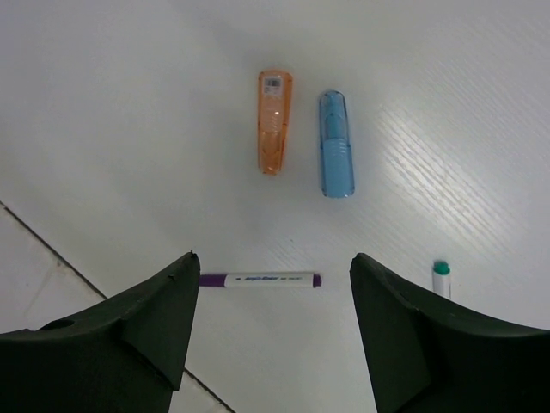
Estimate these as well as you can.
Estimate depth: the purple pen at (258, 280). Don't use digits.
thirty-two centimetres
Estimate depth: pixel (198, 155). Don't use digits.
thirty-one centimetres
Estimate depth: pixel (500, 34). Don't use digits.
twenty-four centimetres
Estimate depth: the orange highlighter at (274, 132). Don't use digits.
twenty-eight centimetres
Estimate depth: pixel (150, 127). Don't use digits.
thirty-one centimetres
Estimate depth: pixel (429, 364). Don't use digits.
seven centimetres
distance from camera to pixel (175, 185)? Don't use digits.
thirty-two centimetres
